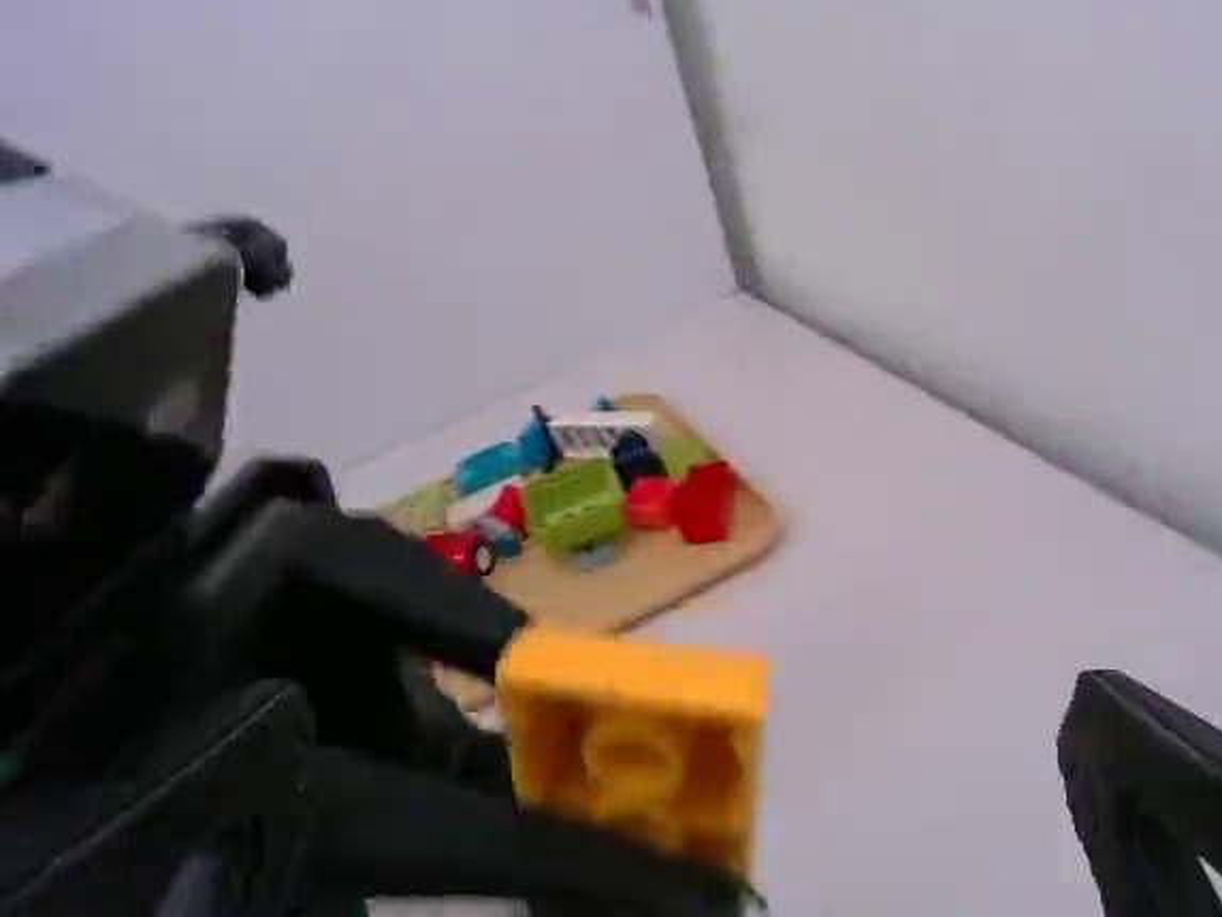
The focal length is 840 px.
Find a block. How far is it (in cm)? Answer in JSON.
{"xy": [636, 749], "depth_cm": 10.6}
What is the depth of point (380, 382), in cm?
81.4
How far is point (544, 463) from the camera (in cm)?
71.0
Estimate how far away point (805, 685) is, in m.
0.455
